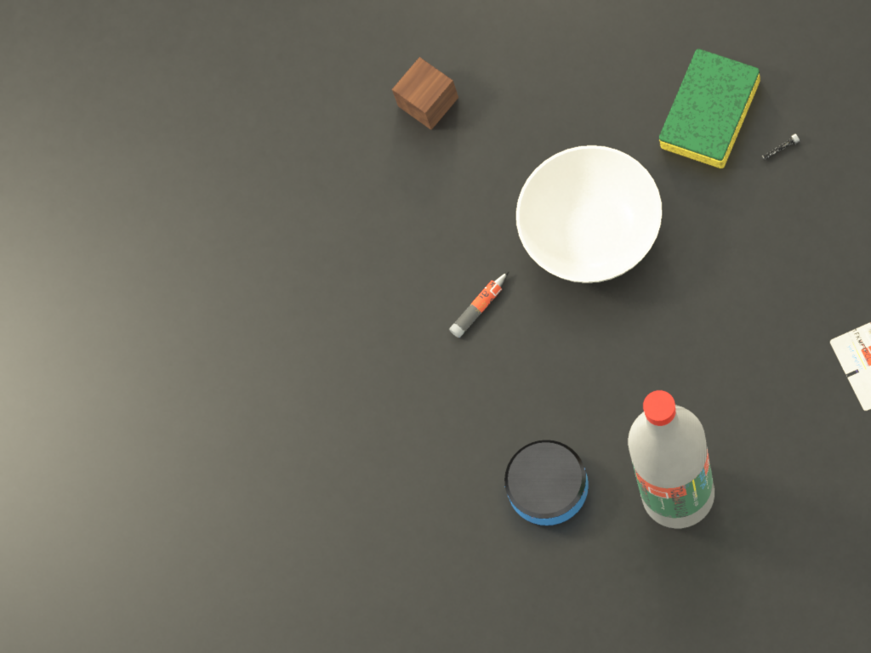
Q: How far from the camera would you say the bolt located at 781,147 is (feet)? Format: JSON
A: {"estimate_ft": 10.8}
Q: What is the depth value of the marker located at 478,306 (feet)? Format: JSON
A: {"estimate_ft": 10.8}
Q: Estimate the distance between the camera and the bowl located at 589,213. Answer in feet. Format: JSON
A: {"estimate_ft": 10.9}
